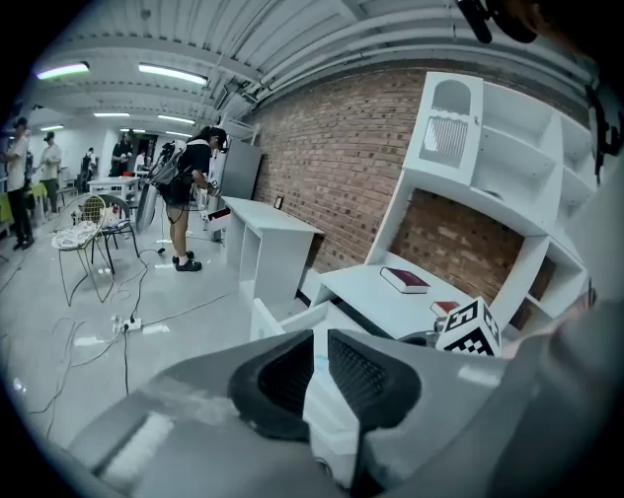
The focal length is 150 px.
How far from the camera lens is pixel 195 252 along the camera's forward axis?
1559mm

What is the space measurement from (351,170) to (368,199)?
293 mm

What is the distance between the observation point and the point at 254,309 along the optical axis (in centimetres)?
32.0

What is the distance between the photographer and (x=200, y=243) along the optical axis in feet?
5.895

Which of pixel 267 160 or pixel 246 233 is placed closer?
pixel 246 233

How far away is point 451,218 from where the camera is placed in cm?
63.8

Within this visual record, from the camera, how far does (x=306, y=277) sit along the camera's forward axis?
1.395 metres

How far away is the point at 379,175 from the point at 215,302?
5.139 ft

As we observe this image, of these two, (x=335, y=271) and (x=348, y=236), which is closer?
(x=335, y=271)

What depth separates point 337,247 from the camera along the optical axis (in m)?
1.190

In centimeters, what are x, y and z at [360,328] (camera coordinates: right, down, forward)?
(16.6, 27.2, 45.3)

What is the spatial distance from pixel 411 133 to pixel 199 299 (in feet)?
6.465

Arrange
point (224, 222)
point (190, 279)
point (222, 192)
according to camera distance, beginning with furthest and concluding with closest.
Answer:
point (222, 192) > point (224, 222) > point (190, 279)

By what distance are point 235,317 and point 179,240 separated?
2.904 ft

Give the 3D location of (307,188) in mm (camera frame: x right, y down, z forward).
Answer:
(-44, -584, 1386)

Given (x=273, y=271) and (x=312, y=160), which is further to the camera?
(x=312, y=160)

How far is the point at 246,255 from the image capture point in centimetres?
119.8

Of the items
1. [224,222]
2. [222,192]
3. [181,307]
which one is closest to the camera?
[181,307]

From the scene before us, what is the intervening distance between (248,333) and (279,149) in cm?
201.7

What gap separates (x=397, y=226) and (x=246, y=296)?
1.280 meters

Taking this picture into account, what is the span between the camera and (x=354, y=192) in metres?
1.055

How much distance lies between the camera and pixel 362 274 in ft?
1.969

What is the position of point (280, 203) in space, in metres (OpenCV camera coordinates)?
(-0.359, -0.525, 1.665)
